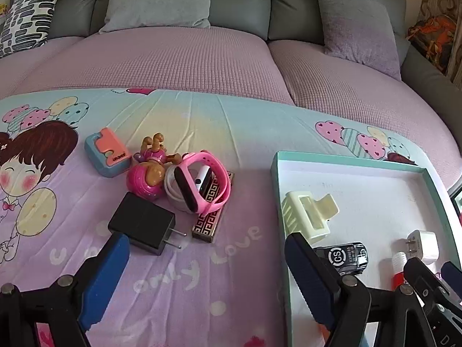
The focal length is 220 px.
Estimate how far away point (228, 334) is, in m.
0.15
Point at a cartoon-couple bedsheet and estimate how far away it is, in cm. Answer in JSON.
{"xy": [169, 288], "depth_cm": 17.5}
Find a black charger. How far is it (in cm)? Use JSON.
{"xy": [141, 223], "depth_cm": 18.7}
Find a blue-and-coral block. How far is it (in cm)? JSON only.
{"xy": [108, 152], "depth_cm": 24.5}
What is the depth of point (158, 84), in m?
0.41
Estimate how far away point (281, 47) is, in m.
0.68
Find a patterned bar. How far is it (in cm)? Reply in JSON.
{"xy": [212, 216], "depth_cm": 20.8}
